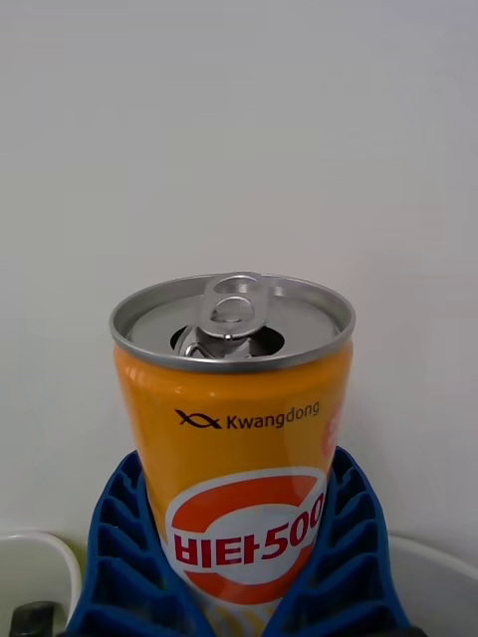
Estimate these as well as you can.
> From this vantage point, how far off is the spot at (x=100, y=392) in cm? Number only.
23.4
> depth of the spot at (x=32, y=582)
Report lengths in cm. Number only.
28.9
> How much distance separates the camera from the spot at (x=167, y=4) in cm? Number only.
16.9
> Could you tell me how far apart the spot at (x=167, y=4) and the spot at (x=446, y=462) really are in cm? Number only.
25.5
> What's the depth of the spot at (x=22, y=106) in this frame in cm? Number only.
18.8
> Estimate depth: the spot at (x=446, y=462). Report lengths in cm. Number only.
20.0
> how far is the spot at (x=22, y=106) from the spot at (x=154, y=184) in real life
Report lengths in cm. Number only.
7.4
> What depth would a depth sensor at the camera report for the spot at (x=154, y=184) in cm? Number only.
19.1
